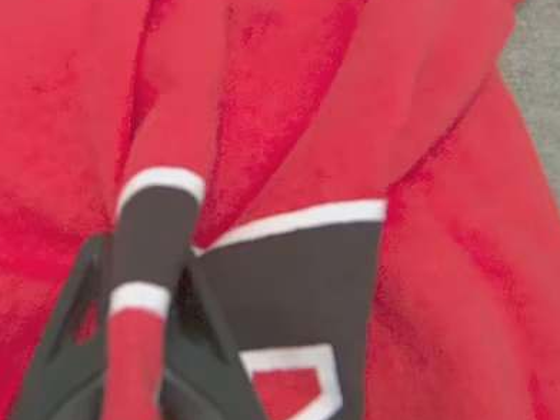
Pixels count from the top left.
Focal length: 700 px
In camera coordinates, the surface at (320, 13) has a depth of 0.146m.
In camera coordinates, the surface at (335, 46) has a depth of 0.143m.
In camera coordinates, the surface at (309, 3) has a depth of 0.147m.
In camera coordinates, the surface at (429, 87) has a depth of 0.142m.
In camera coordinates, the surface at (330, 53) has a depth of 0.142m.
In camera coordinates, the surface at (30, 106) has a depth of 0.117m.
